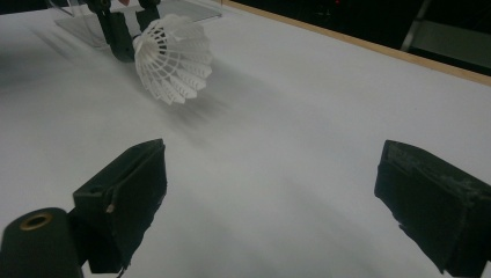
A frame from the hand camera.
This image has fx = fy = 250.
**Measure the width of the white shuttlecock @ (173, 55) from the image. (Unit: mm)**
62 mm.

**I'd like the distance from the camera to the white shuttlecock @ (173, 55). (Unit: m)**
0.197 m.

